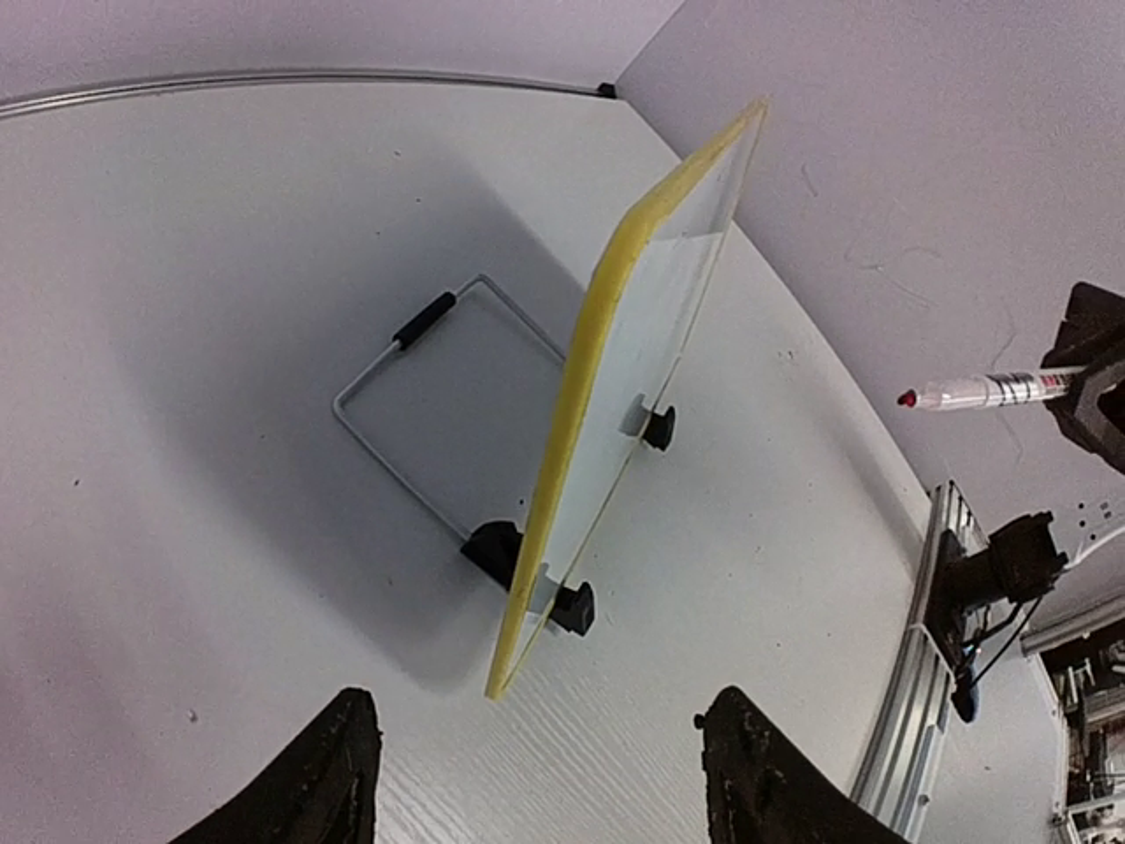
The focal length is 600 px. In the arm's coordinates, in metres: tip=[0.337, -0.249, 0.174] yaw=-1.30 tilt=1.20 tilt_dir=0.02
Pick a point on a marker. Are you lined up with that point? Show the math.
Marker: pixel (1013, 387)
Where the gripper would land if it went straight down: (327, 759)
Error right in the image ≈ 0.117 m
Error up in the image ≈ 0.074 m
Image right, in the arm's axes = (cos(yaw), sin(yaw)) = (cos(-1.30), sin(-1.30)) = (0.267, -0.964)
Image up, in the arm's axes = (-sin(yaw), cos(yaw)) = (0.964, 0.267)
Move = error right × image right + error up × image up = 0.117 × (0.267, -0.964) + 0.074 × (0.964, 0.267) = (0.103, -0.093) m
Goal = tip + move = (0.337, -0.249) + (0.103, -0.093) = (0.440, -0.342) m
Distance to move = √(0.103² + (-0.093)²) = 0.139 m
Lined up (within 0.02 m)? 0.139 ≥ 0.02, so no
